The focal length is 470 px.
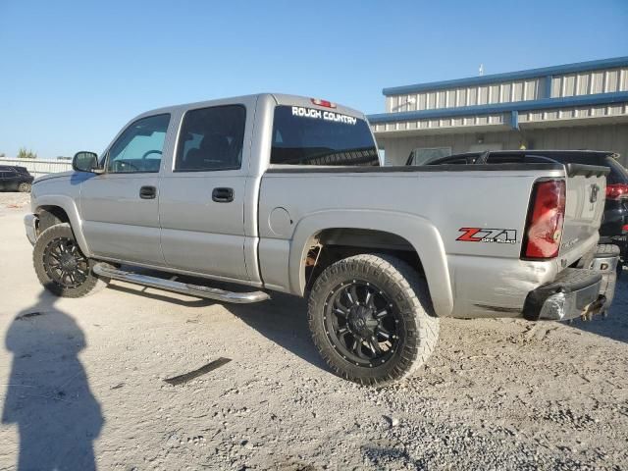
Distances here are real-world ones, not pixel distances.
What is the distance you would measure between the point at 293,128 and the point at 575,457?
9.69 ft

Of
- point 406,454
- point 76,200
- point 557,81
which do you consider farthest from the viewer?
point 557,81

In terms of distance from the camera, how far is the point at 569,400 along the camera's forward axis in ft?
9.97

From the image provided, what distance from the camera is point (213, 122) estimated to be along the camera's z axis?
13.4 feet

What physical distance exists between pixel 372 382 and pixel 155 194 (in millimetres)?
2477

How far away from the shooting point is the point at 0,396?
301 centimetres

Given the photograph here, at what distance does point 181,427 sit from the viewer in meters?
2.71

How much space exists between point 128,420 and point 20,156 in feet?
156

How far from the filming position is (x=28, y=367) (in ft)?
11.4

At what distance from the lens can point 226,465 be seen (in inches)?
92.9

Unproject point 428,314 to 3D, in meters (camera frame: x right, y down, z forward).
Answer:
(0.75, 0.52, 3.09)

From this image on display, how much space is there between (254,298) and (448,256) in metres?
1.54

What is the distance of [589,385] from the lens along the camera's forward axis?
326 centimetres

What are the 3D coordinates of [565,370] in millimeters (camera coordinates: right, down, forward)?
(1865, 1000, 3504)

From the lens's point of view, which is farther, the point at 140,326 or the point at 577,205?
the point at 140,326

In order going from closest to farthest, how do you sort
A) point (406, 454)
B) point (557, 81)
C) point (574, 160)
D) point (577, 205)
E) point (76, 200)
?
point (406, 454) < point (577, 205) < point (76, 200) < point (574, 160) < point (557, 81)

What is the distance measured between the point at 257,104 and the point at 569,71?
11163 mm

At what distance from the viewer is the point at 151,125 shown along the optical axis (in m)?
4.57

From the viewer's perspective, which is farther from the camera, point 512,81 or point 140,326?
point 512,81

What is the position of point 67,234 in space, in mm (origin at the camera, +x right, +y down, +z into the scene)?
(-2713, -16, 5199)

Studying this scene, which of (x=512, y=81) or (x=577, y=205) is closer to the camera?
(x=577, y=205)

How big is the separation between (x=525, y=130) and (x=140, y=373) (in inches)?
483

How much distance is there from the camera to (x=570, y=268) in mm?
3275
